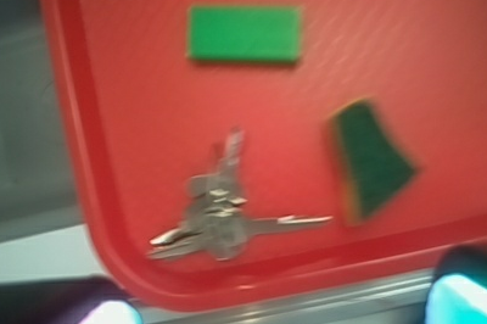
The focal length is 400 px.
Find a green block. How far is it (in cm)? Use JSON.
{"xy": [225, 32], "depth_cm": 23.6}
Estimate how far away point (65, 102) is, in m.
0.232
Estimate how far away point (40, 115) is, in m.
0.256
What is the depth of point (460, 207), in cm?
23.4
